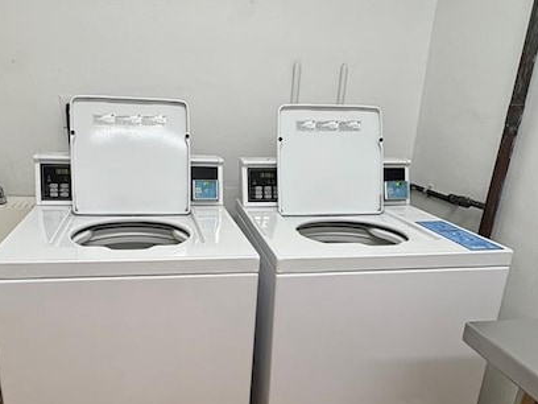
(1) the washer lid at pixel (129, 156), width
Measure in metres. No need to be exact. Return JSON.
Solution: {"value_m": 0.5}
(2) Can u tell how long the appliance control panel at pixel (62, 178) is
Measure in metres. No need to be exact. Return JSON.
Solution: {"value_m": 0.6}
